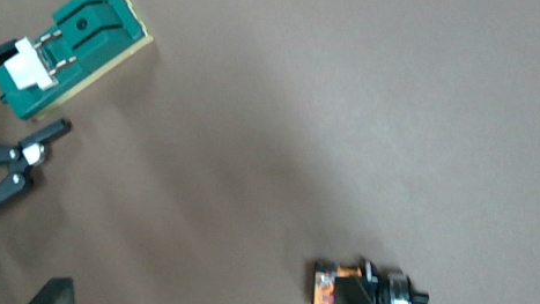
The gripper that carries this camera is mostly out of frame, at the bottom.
How far away is the switch at <80, 47> from the hand's fingertips? (in cm)
22
